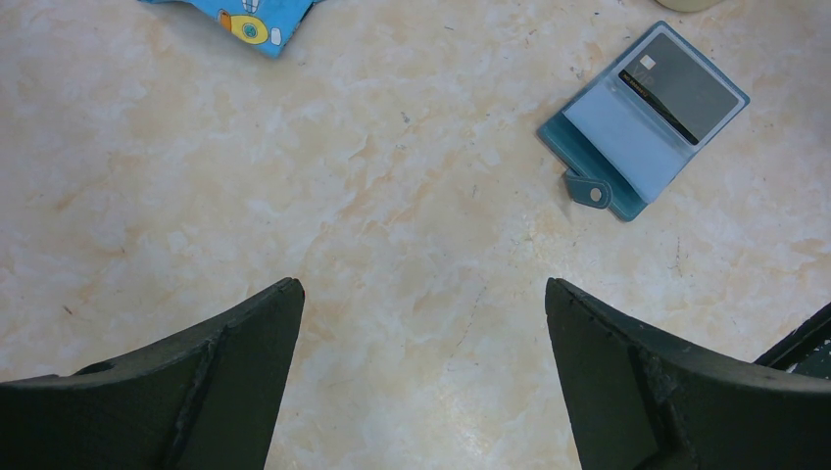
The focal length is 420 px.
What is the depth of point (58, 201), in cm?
32.1
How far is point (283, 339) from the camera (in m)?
0.13
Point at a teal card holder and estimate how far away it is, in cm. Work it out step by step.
Location: (648, 113)
Opposite edges: (592, 80), (680, 168)
Span in the image = sqrt((680 - 592)^2 + (168 - 80)^2) = 124 px
True span ≈ 10.0 cm
Distance = focal length * true span / span in the image = 420 * 10.0 / 124 = 33.9 cm
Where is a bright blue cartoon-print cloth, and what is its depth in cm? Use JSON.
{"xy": [261, 20], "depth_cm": 32.6}
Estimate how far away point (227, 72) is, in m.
0.34
